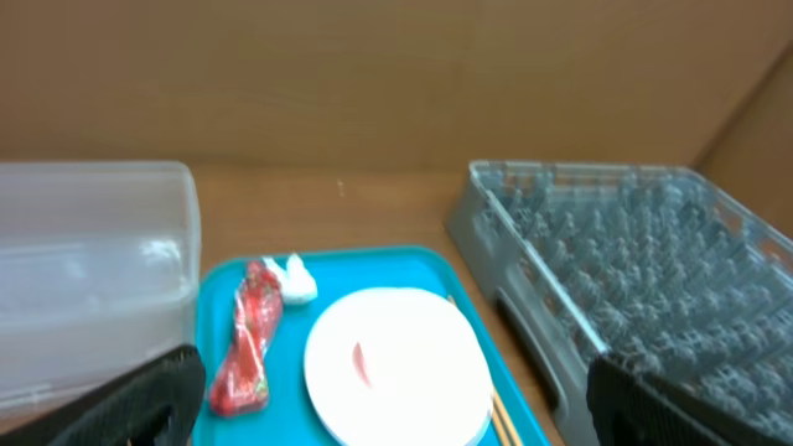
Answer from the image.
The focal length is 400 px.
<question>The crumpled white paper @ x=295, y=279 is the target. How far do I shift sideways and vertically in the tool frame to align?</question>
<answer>10.8 cm to the left, 16.8 cm down.</answer>
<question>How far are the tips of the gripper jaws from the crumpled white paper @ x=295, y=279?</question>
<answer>34.9 cm.</answer>
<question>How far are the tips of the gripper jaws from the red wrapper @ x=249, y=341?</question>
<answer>31.1 cm.</answer>
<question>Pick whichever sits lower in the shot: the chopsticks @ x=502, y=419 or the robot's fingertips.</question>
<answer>The chopsticks @ x=502, y=419.</answer>
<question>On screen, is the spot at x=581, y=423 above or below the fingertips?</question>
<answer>Below.</answer>
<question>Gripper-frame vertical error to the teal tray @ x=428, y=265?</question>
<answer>21.5 cm down.</answer>
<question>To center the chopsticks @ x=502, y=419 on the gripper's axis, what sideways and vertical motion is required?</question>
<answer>10.6 cm to the right, 27.9 cm down.</answer>
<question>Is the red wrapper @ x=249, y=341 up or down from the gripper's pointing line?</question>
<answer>Down.</answer>
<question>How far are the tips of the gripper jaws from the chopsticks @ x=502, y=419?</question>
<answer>36.1 cm.</answer>
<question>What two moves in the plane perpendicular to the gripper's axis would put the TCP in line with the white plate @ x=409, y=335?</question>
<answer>1.3 cm to the right, 22.2 cm down.</answer>
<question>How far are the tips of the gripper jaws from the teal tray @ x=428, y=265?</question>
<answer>44.8 cm.</answer>
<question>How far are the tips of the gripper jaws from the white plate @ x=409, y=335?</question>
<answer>34.4 cm.</answer>
